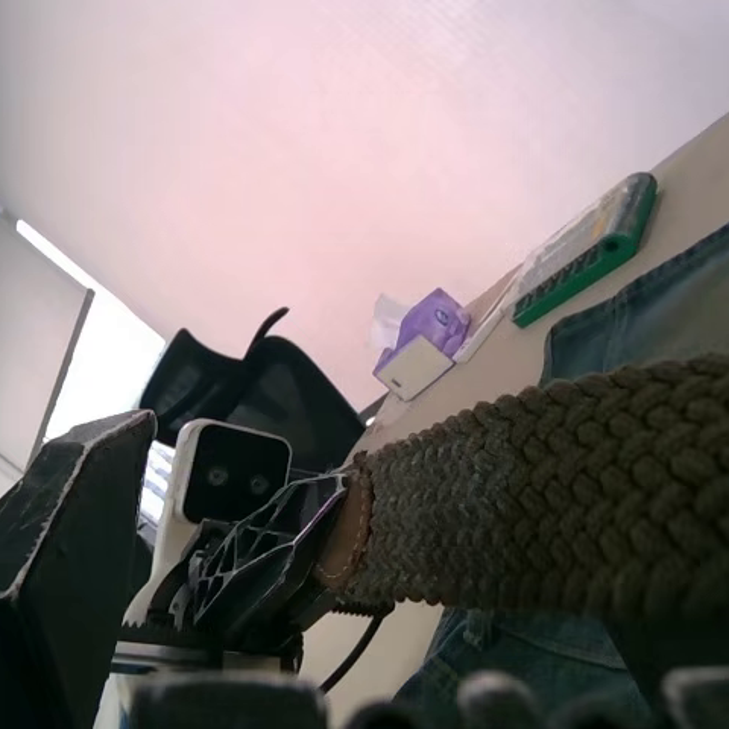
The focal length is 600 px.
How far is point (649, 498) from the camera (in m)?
0.069
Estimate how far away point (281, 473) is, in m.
0.241
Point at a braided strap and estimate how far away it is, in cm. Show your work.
Pixel: (631, 492)
Edges: (568, 381), (568, 609)
Apparent span = 609 − 381 = 228 px
Physical span ≈ 2.8 cm
Depth = focal length × physical span / apparent span = 600 × 2.8 / 228 = 7.4 cm
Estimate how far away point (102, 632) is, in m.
0.073
